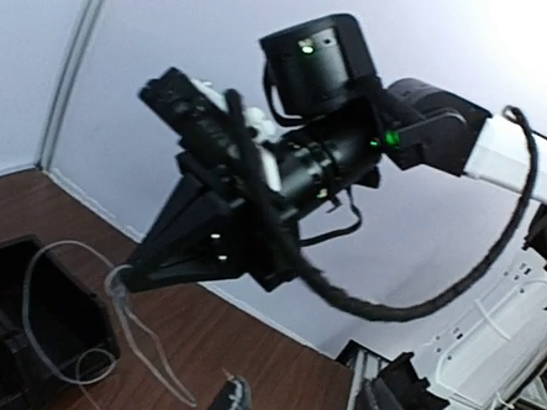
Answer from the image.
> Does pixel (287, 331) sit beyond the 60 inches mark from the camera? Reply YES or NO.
NO
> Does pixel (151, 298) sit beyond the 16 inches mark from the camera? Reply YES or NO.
YES
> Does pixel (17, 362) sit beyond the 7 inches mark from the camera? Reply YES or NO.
YES
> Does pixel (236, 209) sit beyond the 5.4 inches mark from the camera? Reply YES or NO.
YES
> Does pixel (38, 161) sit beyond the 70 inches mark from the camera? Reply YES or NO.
NO
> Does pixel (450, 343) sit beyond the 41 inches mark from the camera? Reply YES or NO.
NO
